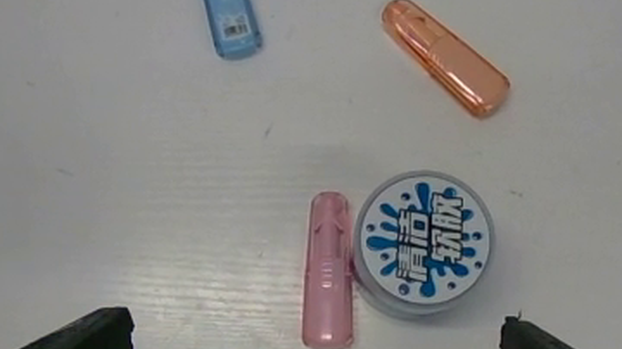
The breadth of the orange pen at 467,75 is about 24 millimetres.
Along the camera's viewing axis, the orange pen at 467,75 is 375 millimetres out.
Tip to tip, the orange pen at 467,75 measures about 85 millimetres.
